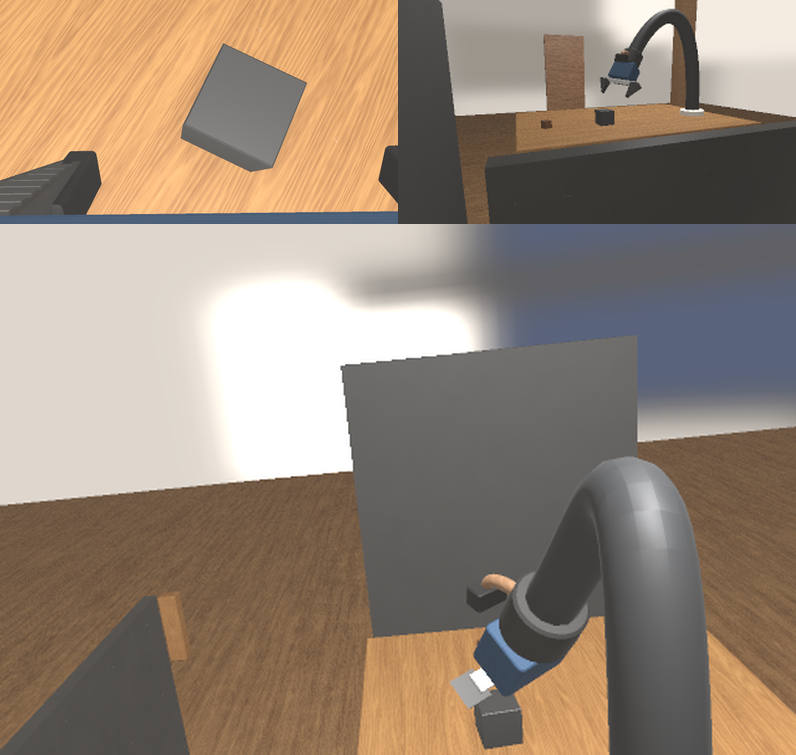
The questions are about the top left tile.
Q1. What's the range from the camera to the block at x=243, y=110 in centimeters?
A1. About 15.8 centimeters from the camera.

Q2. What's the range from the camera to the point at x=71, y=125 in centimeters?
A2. About 19.6 centimeters from the camera.

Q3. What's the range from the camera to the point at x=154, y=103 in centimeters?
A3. About 20.4 centimeters from the camera.

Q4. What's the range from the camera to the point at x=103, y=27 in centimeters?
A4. About 21.2 centimeters from the camera.

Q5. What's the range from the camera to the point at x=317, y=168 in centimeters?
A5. About 20.2 centimeters from the camera.

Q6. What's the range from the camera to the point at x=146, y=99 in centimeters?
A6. About 20.4 centimeters from the camera.

